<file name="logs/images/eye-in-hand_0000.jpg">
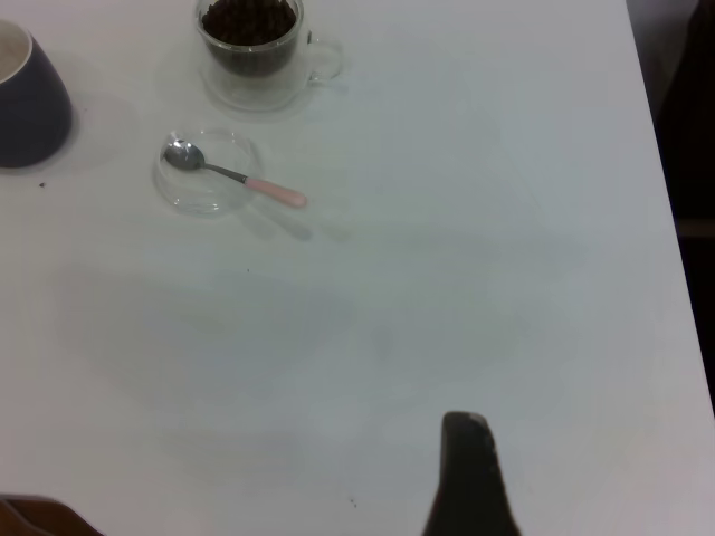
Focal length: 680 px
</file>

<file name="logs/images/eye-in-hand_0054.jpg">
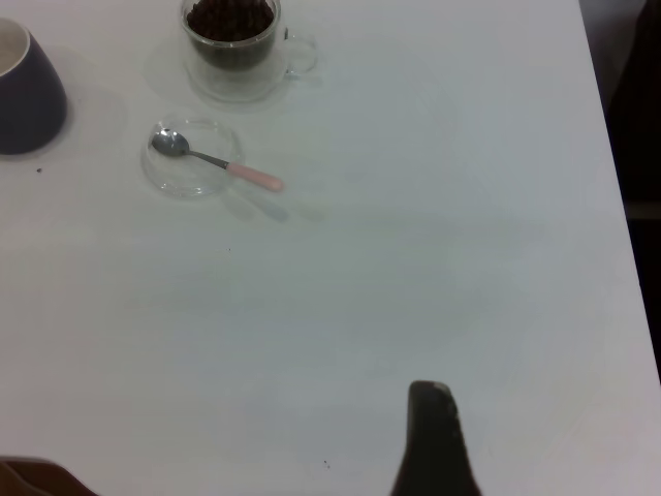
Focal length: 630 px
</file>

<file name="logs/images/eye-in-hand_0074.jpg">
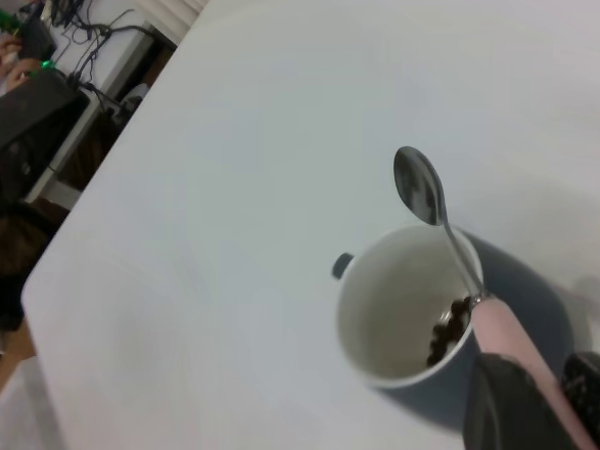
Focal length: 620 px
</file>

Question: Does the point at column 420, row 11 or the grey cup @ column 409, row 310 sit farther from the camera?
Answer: the point at column 420, row 11

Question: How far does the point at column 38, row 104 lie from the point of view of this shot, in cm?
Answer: 122.8 cm

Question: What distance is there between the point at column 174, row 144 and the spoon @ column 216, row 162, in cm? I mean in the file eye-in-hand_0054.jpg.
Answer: 4.7 cm

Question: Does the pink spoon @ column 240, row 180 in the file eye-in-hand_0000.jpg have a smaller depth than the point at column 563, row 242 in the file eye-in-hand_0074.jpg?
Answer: no

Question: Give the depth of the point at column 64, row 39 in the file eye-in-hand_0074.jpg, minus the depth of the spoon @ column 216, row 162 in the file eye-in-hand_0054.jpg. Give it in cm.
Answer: 95.9 cm

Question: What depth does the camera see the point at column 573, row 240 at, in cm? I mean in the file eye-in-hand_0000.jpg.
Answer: 52.8 cm

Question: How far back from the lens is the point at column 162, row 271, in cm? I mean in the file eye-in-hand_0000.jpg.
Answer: 50.3 cm

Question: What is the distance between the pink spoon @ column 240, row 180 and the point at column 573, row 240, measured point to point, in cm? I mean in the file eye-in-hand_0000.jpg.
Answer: 26.5 cm

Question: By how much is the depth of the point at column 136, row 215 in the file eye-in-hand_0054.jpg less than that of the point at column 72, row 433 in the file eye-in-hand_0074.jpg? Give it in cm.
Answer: 8.7 cm

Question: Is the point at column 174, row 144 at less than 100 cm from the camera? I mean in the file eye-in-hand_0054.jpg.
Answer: yes

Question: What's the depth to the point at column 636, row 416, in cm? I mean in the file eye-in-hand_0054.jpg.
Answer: 45.5 cm

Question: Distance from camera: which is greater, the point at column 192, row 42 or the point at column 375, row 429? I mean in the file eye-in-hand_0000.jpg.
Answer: the point at column 192, row 42

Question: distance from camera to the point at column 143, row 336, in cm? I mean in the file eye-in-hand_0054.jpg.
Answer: 47.0 cm

